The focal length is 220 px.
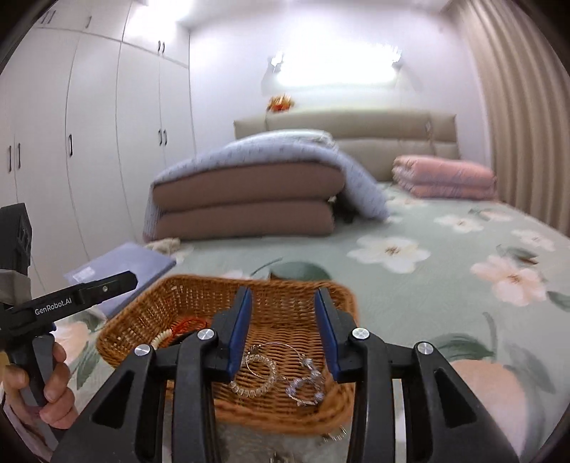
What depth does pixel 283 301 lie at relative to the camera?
27.5 centimetres

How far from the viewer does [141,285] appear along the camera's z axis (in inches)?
15.80

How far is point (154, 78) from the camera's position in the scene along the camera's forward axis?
47.81 inches

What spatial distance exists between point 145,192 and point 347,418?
5.512 feet

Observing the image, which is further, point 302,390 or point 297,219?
point 297,219

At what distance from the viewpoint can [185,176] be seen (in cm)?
63.6

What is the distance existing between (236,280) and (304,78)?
1.910 metres

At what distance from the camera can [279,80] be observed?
62.00 inches

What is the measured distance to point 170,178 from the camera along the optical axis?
638 millimetres

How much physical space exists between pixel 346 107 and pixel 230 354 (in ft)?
6.025

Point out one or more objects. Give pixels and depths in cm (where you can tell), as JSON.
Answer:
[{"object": "green floral bedsheet", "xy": [445, 271], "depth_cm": 34.8}, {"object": "thin wire hoop", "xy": [281, 347]}, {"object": "clear bead bracelet", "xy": [255, 374]}, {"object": "beige headboard", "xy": [374, 132], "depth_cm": 142.1}]

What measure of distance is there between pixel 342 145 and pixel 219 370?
1678 mm

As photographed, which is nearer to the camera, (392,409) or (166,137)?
(392,409)

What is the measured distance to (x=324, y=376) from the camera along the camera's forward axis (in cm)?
17.8

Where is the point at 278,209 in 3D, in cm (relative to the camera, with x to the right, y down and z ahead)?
(-1.6, -7.9, 62.4)

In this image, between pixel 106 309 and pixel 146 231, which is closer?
pixel 106 309

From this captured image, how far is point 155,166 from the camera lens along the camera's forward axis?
141.5 cm

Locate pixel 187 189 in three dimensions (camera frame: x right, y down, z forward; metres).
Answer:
(-0.308, -0.152, 0.637)
